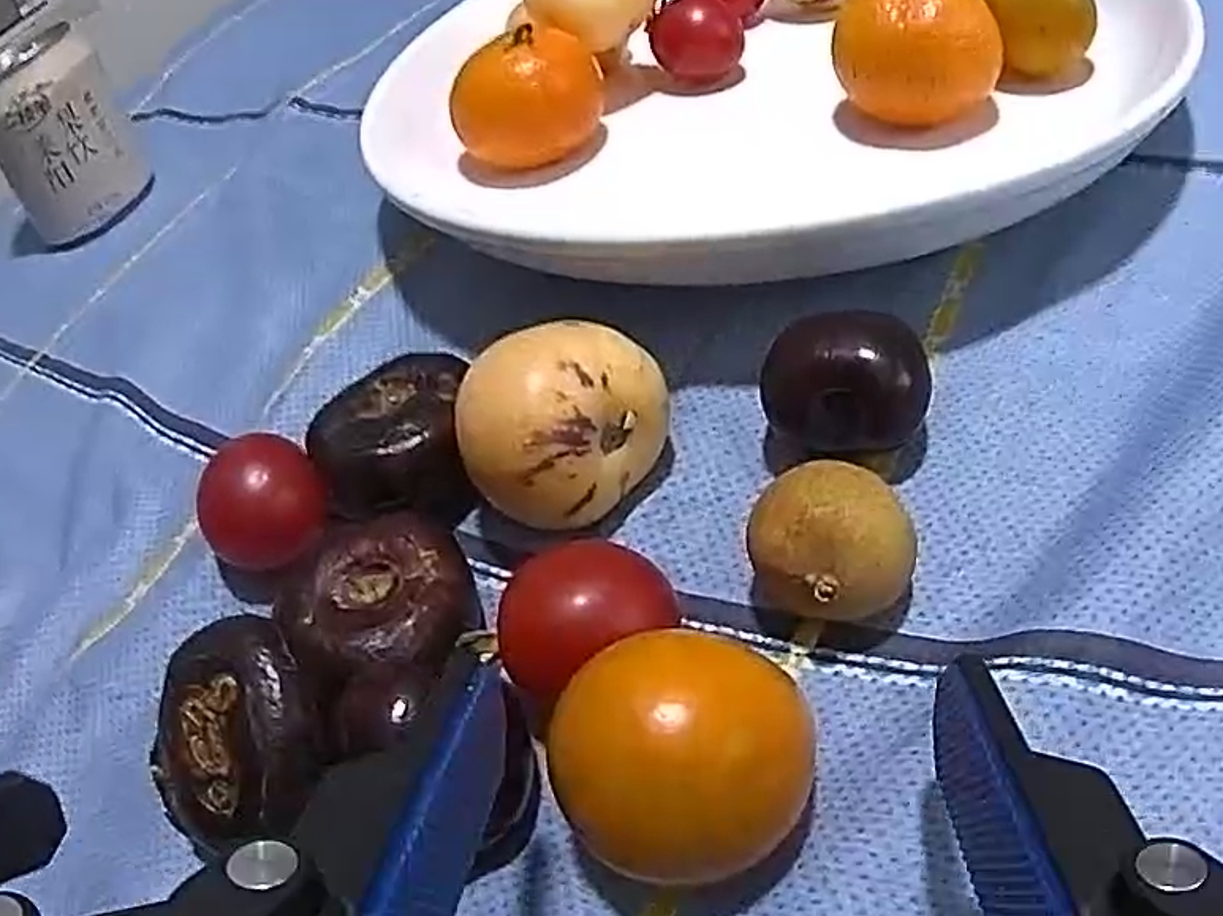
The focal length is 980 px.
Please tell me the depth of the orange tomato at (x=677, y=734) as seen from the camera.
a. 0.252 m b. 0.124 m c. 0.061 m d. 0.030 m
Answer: b. 0.124 m
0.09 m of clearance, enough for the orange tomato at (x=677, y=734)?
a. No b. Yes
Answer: b. Yes
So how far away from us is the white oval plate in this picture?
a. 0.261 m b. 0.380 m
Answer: a. 0.261 m
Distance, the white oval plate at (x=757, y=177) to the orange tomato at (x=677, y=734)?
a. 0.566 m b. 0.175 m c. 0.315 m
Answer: b. 0.175 m
